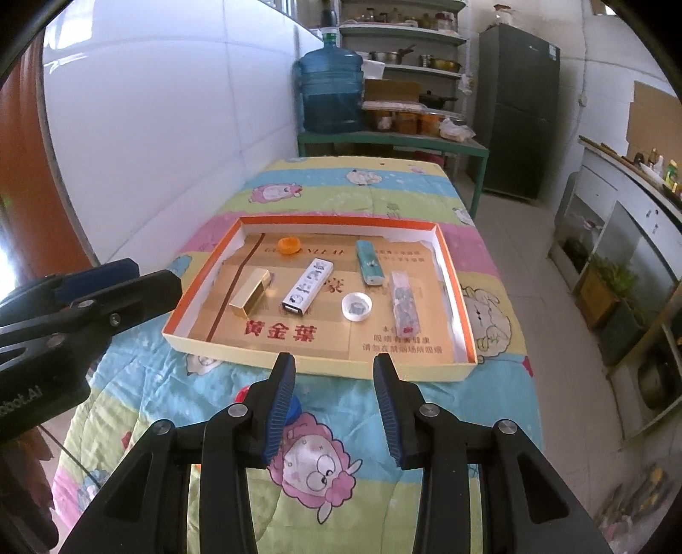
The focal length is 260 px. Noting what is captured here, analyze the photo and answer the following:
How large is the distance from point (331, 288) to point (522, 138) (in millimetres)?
2116

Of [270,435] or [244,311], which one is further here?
[244,311]

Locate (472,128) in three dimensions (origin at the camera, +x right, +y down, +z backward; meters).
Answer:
(1.109, -1.337, -1.632)

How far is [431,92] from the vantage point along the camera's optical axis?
5.219 feet

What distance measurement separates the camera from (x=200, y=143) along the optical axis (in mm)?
398

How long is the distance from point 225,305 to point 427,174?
571 mm

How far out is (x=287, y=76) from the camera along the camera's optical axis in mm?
716

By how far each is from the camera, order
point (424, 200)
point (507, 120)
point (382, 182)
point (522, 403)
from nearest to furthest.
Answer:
point (522, 403) < point (424, 200) < point (382, 182) < point (507, 120)

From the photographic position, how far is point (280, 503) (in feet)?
0.481

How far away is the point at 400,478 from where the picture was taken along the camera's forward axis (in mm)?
159

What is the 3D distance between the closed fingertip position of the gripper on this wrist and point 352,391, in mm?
99

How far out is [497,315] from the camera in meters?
0.267

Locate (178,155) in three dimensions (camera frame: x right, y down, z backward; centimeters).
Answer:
(-27.4, -23.5, -34.8)

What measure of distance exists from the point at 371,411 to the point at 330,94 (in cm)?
112.0

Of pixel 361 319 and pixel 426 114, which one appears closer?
pixel 361 319

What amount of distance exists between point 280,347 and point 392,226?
22.8cm

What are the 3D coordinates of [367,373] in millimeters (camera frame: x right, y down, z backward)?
(25, 69, -214)

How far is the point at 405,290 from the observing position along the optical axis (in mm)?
271

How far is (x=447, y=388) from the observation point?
0.212 metres

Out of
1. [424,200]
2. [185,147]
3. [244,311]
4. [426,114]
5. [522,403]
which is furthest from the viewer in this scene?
[426,114]

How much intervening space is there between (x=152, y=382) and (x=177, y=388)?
3.7 centimetres

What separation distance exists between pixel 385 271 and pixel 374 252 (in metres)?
0.030

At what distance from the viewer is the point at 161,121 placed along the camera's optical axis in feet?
0.928

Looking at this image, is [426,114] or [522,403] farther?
[426,114]

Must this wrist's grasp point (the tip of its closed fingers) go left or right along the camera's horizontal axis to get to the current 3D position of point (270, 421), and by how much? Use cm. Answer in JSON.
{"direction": "left", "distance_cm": 2.3}

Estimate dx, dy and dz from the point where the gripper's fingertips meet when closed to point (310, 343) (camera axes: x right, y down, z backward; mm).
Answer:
(-27, 14, -123)

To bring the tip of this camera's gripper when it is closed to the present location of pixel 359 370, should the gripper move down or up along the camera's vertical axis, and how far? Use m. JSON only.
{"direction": "down", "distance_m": 0.028}
